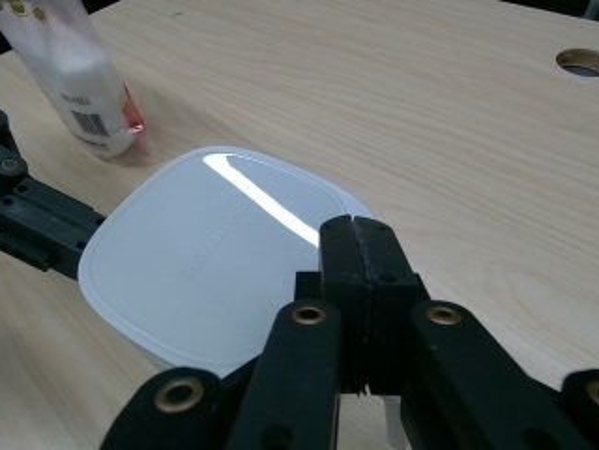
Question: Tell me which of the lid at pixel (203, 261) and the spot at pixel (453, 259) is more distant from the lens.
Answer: the spot at pixel (453, 259)

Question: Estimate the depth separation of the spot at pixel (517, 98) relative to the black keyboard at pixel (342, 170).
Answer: no black keyboard in view

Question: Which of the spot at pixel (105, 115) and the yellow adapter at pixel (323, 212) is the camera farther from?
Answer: not visible

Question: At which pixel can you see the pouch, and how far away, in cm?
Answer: (81, 85), 27.4cm

